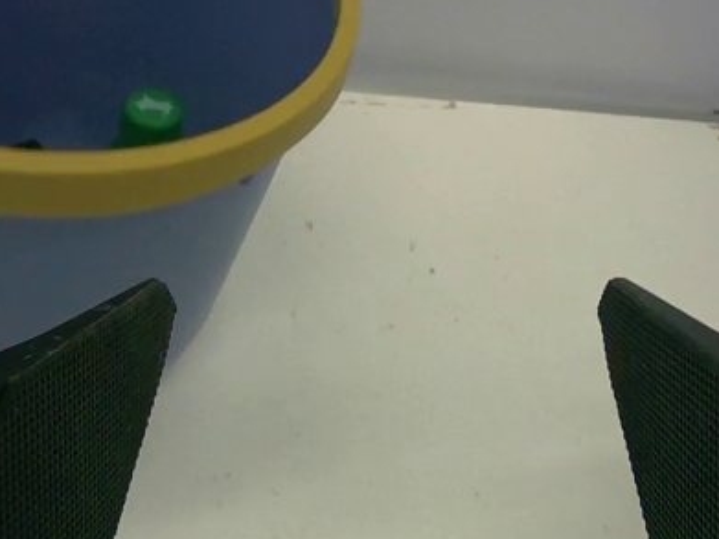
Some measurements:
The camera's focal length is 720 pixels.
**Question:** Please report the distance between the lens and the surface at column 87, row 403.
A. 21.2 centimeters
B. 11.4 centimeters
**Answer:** B.

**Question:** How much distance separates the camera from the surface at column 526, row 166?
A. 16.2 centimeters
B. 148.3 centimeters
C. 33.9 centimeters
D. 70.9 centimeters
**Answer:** D.

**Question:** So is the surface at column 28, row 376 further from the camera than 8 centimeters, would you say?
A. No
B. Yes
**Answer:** B.

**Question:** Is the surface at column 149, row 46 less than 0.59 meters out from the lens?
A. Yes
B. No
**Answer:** A.

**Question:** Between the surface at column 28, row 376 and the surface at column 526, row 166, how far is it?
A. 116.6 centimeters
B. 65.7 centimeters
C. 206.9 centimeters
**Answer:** B.

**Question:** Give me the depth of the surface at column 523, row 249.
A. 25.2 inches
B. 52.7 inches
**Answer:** A.

